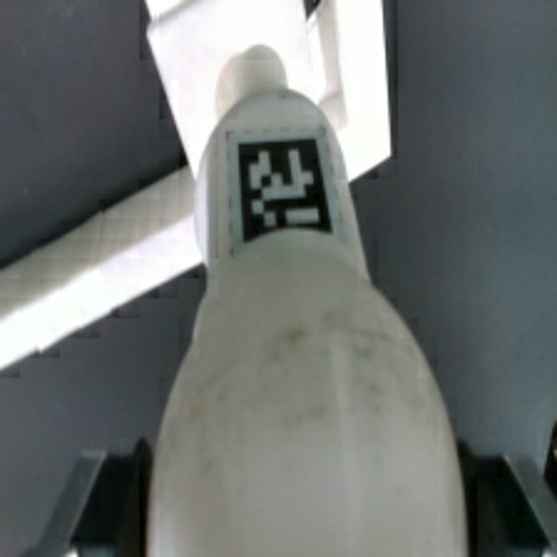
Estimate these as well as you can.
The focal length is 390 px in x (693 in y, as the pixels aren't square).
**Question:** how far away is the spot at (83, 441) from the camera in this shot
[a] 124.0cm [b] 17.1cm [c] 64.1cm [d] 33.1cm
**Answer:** [d] 33.1cm

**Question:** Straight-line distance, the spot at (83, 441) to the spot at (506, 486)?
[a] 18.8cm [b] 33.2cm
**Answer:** [b] 33.2cm

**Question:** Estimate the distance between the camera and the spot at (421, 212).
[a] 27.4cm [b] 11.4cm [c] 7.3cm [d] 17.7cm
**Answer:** [a] 27.4cm

